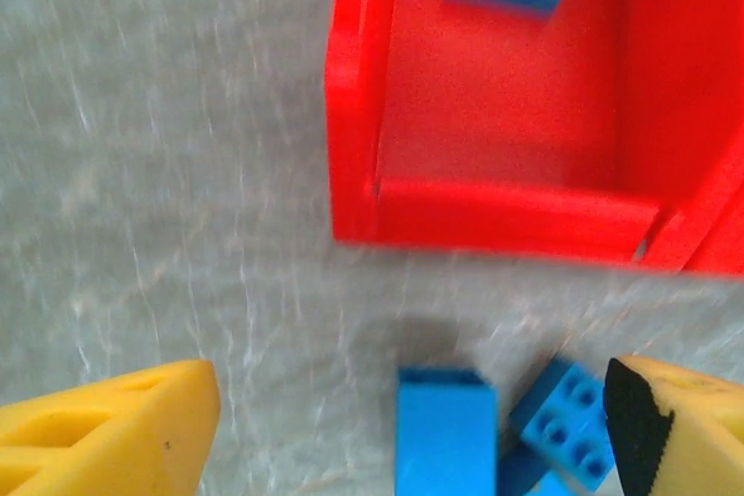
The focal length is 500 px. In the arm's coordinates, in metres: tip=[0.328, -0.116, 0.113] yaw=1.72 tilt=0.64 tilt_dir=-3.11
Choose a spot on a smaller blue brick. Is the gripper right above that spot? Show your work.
Smaller blue brick: at (564, 419)
Spot straight below the gripper: (385, 339)
Gap right in the image: about 0.061 m
Gap up in the image: about -0.026 m
Image right, in the arm's axes = (cos(yaw), sin(yaw)) = (cos(1.72), sin(1.72)) = (-0.149, 0.989)
Image up, in the arm's axes = (-sin(yaw), cos(yaw)) = (-0.989, -0.149)
Move = gap right * image right + gap up * image up = 0.061 * (-0.149, 0.989) + (-0.026) * (-0.989, -0.149) = (0.017, 0.064) m
Goal = tip + move = (0.328, -0.116) + (0.017, 0.064) = (0.345, -0.052) m
Distance to move = sqrt(0.017^2 + 0.064^2) = 0.066 m
Lined up (within 0.02 m)? 0.066 >= 0.02, so no
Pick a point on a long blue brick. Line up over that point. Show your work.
Long blue brick: at (444, 438)
Spot straight below the gripper: (385, 339)
Gap right in the image: about 0.018 m
Gap up in the image: about -0.029 m
Image right, in the arm's axes = (cos(yaw), sin(yaw)) = (cos(1.72), sin(1.72)) = (-0.149, 0.989)
Image up, in the arm's axes = (-sin(yaw), cos(yaw)) = (-0.989, -0.149)
Move = gap right * image right + gap up * image up = 0.018 * (-0.149, 0.989) + (-0.029) * (-0.989, -0.149) = (0.026, 0.022) m
Goal = tip + move = (0.328, -0.116) + (0.026, 0.022) = (0.354, -0.094) m
Distance to move = sqrt(0.026^2 + 0.022^2) = 0.034 m
Lined up before the move (within 0.02 m)? 0.034 >= 0.02, so no
